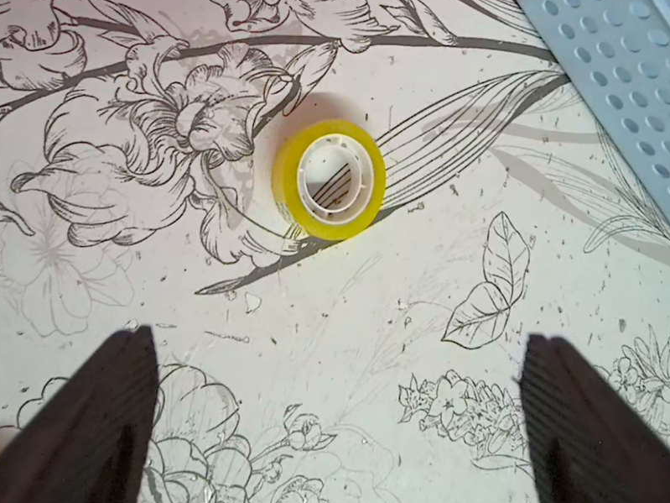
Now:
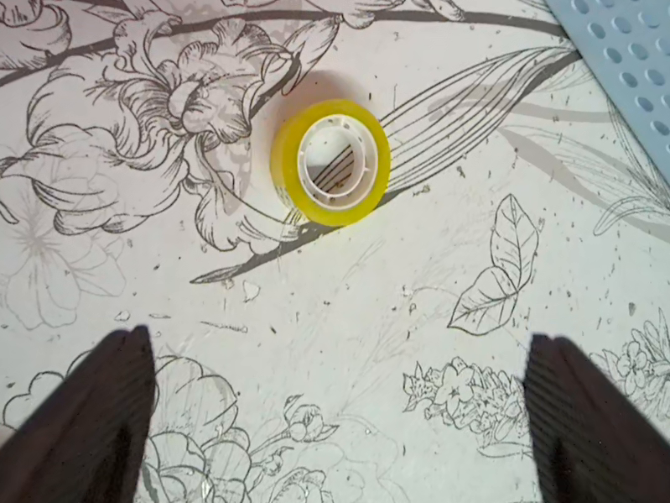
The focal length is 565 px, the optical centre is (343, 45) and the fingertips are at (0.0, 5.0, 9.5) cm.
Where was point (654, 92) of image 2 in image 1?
[638, 114]
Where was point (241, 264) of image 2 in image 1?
[243, 276]
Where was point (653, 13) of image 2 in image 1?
[634, 38]
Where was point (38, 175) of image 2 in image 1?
[53, 190]
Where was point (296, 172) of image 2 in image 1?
[296, 188]
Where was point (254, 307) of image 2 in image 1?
[255, 318]
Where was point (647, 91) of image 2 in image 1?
[632, 113]
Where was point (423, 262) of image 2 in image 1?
[418, 277]
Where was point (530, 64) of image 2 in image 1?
[520, 86]
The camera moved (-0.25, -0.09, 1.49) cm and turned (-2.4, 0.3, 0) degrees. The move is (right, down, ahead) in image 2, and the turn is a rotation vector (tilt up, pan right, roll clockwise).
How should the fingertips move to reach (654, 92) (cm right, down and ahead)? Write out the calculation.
Match in image 1: (638, 114)
Lens distortion: small
With the camera's turn undone = (638, 114) rotated by (2.4, -0.3, 0) degrees = (633, 90)
Shift in x = 633 - 654 = -21 px
Pixels from centre = 633 - 343 = 290 px
Depth = (focal length * move right - pixels from centre * move ahead) / shift = (565 * (-0.25) - 290 * 1.49) / (-21) = (-141.25 - 432.1) / (-21) = -573.35 / (-21) = 27.3 cm
Right of the camera: about 15.1 cm
Down from the camera: about 2.1 cm
From the fingertips = (right, down, depth) - fingertips = (15.1, 2.1, 27.3) - (0.0, 5.0, 9.5) = (15.1, -2.9, 17.8) cm
Between the fingers? no
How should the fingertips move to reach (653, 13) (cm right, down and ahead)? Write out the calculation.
Match in image 1: (634, 38)
Lens distortion: small
With the camera's turn undone = (634, 38) rotated by (2.4, -0.3, 0) degrees = (631, 14)
Shift in x = 631 - 653 = -22 px
Pixels from centre = 631 - 343 = 288 px
Depth = (focal length * move right - pixels from centre * move ahead) / shift = (565 * (-0.25) - 288 * 1.49) / (-22) = (-141.25 - 429.12) / (-22) = -570.37 / (-22) = 25.9 cm
Right of the camera = (x - centre x) * depth / focal length = (653 - 343) * 25.9 / 565 = 14.2 cm
Down from the camera = (y - centre y) * depth / focal length = (13 - 45) * 25.9 / 565 = -1.5 cm
From the fingertips = (right, down, depth) - fingertips = (14.2, -1.5, 25.9) - (0.0, 5.0, 9.5) = (14.2, -6.5, 16.4) cm
Between the fingers? no
